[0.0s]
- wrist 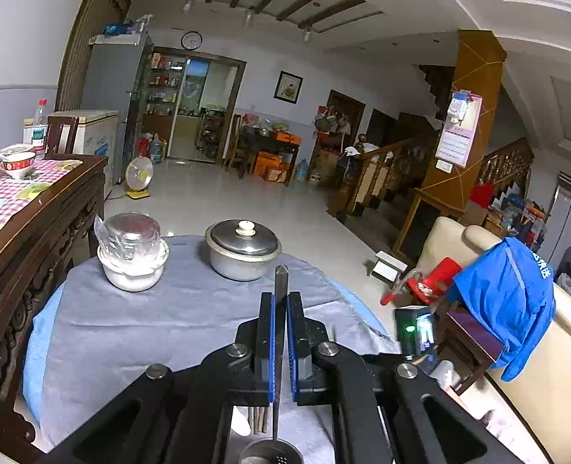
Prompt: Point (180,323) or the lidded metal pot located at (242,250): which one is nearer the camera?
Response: Point (180,323) is closest.

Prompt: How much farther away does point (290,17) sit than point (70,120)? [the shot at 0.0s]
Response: That's about 2.05 m.

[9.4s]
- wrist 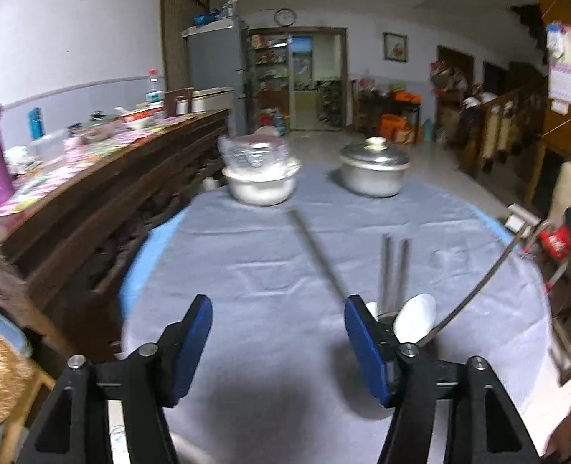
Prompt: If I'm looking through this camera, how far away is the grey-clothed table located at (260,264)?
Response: Maybe 0.44 m.

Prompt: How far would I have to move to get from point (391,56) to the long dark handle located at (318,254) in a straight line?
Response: Straight line: 4.92 m.

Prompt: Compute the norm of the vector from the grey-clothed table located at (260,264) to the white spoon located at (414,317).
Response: My estimate is 0.29 m.

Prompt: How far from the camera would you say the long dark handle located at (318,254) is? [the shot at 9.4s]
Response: The camera is 0.46 m from the long dark handle located at (318,254).

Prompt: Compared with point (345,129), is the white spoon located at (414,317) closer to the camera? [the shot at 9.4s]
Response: yes

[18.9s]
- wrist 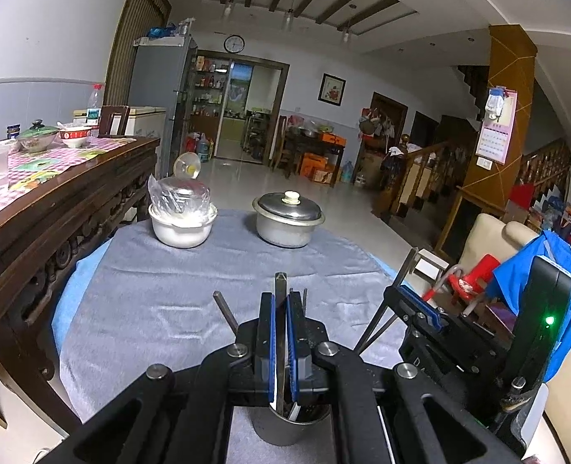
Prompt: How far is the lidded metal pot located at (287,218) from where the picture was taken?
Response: Roughly 0.70 m.

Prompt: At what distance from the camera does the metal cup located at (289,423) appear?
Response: It's roughly 0.21 m from the lens.

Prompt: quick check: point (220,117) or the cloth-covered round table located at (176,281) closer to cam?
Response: It's the cloth-covered round table located at (176,281).

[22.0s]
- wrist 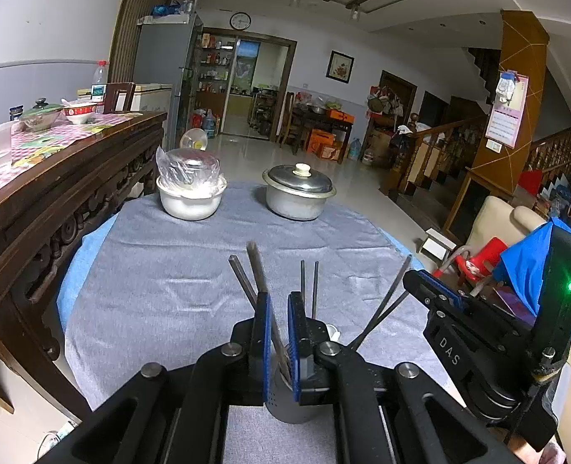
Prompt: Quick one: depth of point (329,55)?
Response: I'd say 3.95 m.

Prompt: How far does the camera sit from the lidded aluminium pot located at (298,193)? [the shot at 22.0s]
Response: The camera is 0.67 m from the lidded aluminium pot located at (298,193).

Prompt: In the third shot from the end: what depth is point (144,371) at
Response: It's roughly 0.06 m from the lens.

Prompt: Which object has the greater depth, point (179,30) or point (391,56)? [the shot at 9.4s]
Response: Point (391,56), by depth.

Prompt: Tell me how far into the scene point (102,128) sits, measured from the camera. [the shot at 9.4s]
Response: Estimated at 0.61 m.

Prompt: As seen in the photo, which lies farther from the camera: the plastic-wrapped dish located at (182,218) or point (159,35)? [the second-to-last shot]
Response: It would be point (159,35).

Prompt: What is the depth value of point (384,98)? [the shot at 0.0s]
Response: About 5.11 m from the camera.

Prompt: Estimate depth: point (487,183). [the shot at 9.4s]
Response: It's about 2.27 m away.

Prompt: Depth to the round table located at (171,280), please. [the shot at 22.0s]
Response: About 0.42 m.

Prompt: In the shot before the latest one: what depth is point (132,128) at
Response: Somewhere near 1.42 m.

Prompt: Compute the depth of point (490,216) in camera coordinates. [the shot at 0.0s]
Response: Point (490,216) sits about 2.58 m away.

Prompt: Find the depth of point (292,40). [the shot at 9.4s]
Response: Its depth is about 3.82 m.

